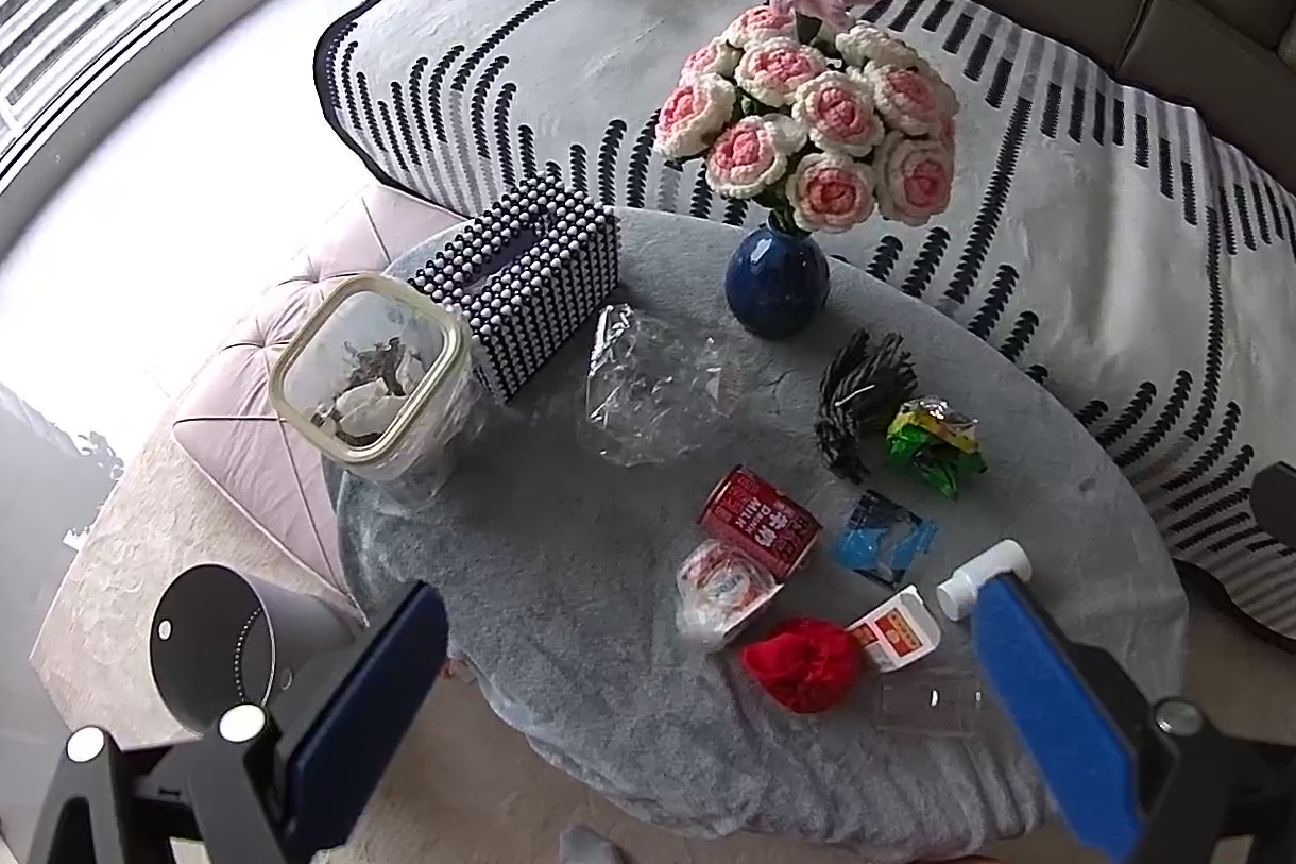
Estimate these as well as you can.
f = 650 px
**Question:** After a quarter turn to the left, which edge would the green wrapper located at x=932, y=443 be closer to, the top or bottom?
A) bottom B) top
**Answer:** B

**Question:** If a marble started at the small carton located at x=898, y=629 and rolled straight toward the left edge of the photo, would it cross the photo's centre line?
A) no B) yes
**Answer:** B

